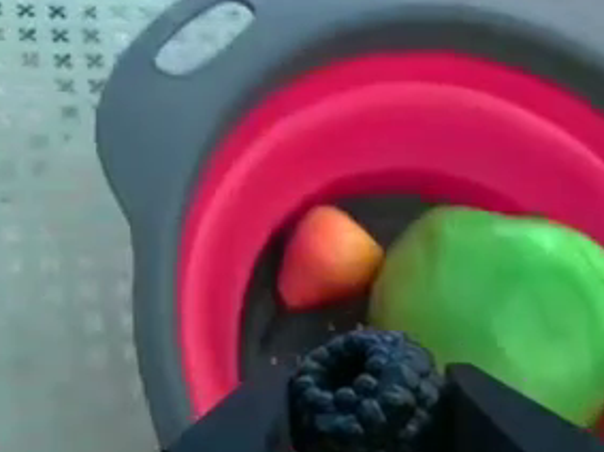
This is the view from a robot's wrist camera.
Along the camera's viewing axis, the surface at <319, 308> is 23.8 cm out.
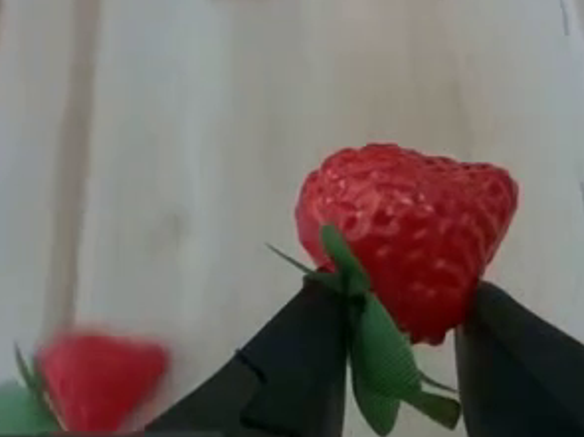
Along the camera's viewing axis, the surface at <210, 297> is 20.6 cm out.
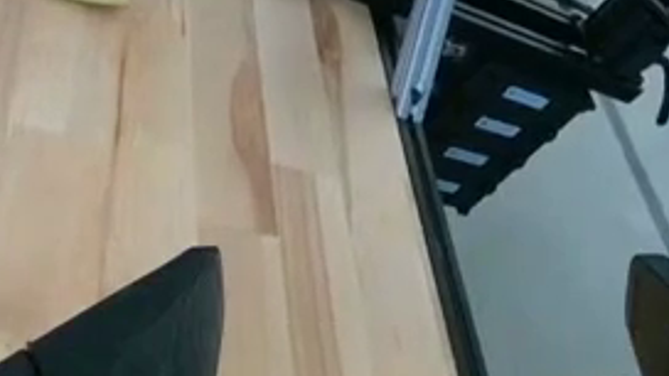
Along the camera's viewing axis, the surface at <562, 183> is 220.8 cm out.
